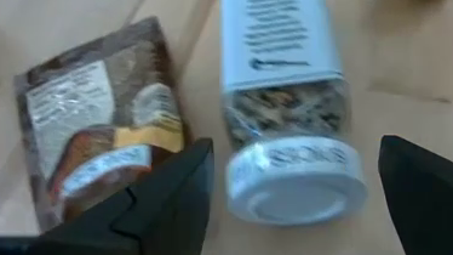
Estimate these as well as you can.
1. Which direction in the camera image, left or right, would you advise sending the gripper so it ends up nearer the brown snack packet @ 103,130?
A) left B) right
A
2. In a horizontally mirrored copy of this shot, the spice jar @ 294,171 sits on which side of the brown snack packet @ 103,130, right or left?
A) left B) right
A
